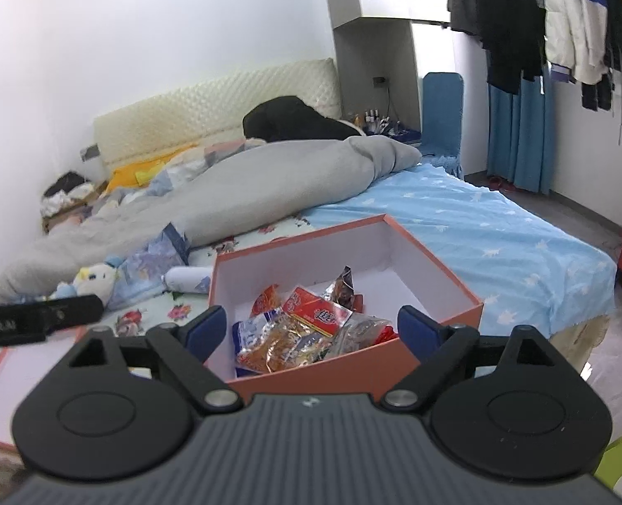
[request] From where this photo was taken, how far away is the spot at pixel x=226, y=42?
a: 3.27 m
b: 6.12 m
c: 1.75 m
d: 0.94 m
[reply] c
[request] From where the camera sits, does the spot at pixel x=523, y=61 lie nearer than the spot at pixel x=128, y=159?
a: No
b: Yes
[reply] b
[request] Is the spot at pixel x=143, y=204 more than 2 m from where the picture was taken?
a: No
b: Yes
[reply] a
[request] Kindly provide the distance between the spot at pixel x=523, y=61 and the spot at pixel x=128, y=159.
a: 2.49 m
b: 1.30 m
[reply] a
[request] The spot at pixel x=143, y=204 and the spot at pixel x=370, y=94: distance?
a: 1.87 m
b: 8.37 m
c: 3.95 m
[reply] a
[request] Find the depth of the spot at pixel x=370, y=94.
a: 2.13 m
b: 1.49 m
[reply] a
[request] What depth would a depth sensor at the camera report for the spot at pixel x=234, y=125?
a: 1.98 m
b: 2.97 m
[reply] a
[request] Estimate how far from the lens the spot at pixel x=443, y=70 is.
a: 3.03 m
b: 1.73 m
c: 0.99 m
[reply] b
